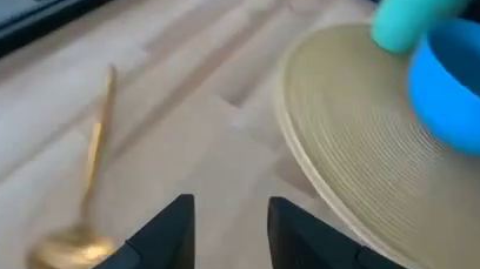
[INFO] gripper aim correction toward the utensil at (74, 248): Left: 9.4cm; down: 8.9cm
[INFO] the blue bowl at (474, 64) offset left or right of the fingertips: Right: 28.8cm
[INFO] fingers to the utensil at (74, 248) forward along the gripper's axis: 11.4cm
